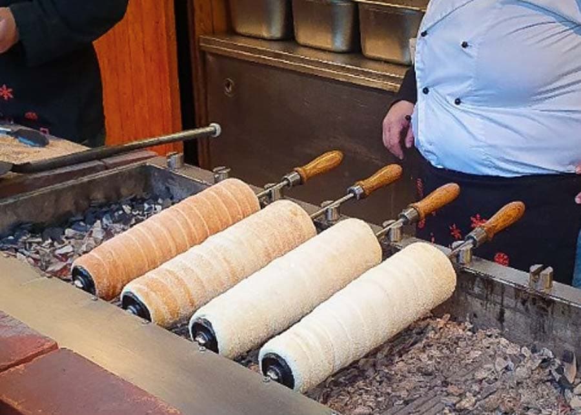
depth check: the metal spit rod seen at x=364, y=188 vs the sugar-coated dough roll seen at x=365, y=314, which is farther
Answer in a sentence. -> Comparing the metal spit rod seen at x=364, y=188 with the sugar-coated dough roll seen at x=365, y=314, the object at greater depth is the metal spit rod.
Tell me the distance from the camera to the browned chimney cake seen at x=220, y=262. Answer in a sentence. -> The depth at the browned chimney cake seen at x=220, y=262 is 1.78 m.
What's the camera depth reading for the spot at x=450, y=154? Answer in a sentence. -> Seen from the camera, the spot at x=450, y=154 lies at a depth of 2.29 m.
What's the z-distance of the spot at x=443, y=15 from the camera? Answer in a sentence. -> From the viewpoint of this photo, the spot at x=443, y=15 is 2.29 m away.
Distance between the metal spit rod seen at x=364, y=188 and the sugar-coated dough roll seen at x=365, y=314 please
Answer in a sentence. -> The estimated distance from the sugar-coated dough roll seen at x=365, y=314 to the metal spit rod seen at x=364, y=188 is 0.30 m.
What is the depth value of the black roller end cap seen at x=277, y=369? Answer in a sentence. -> The depth of the black roller end cap seen at x=277, y=369 is 1.61 m.
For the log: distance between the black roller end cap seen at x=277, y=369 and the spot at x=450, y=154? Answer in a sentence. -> In the real scene, the black roller end cap seen at x=277, y=369 and the spot at x=450, y=154 are separated by 0.78 m, point to point.
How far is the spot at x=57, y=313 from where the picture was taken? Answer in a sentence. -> The image puts the spot at x=57, y=313 at a depth of 1.70 m.
